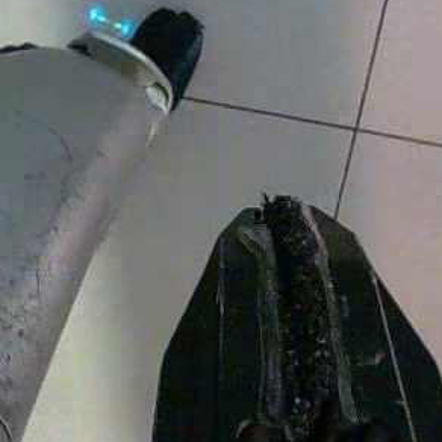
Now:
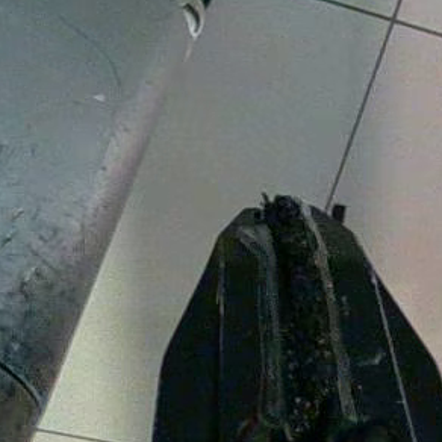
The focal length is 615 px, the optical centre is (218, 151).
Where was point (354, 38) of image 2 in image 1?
[323, 144]
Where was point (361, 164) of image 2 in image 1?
hidden
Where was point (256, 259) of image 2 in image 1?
on the gripper
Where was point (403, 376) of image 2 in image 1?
on the gripper
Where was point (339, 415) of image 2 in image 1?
on the gripper
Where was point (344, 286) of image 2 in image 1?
on the gripper
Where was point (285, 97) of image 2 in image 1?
hidden
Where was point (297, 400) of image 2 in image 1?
on the gripper
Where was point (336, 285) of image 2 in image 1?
on the gripper
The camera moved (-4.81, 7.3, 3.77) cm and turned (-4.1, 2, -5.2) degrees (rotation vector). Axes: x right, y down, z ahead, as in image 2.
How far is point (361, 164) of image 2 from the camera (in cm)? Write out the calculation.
Match in image 1: hidden, so can't triangulate
Estimated depth ≈ 65.1 cm
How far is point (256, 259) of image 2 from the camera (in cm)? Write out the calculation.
Match in image 1: it moves with the camera, so can't triangulate
Estimated depth ≈ 8.6 cm
